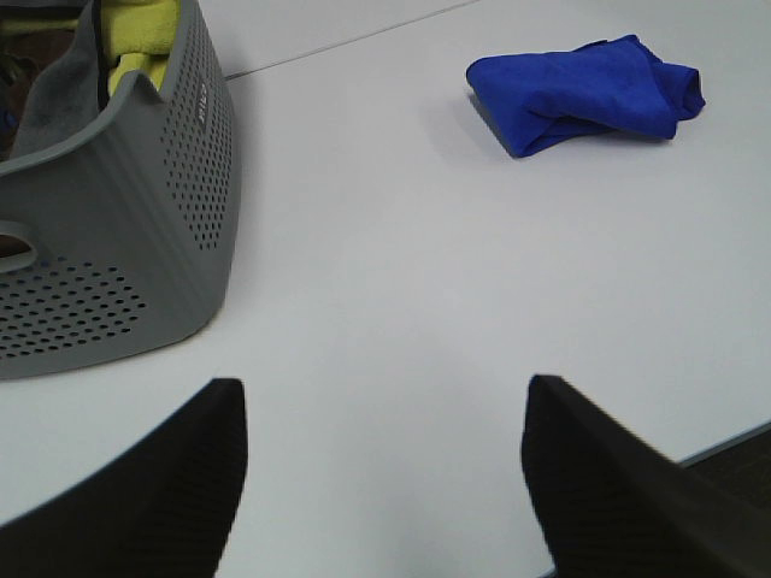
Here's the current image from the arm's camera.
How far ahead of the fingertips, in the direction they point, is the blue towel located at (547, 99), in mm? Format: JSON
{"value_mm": 416}
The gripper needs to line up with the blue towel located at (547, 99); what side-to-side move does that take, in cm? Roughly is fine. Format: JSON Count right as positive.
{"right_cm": 14}
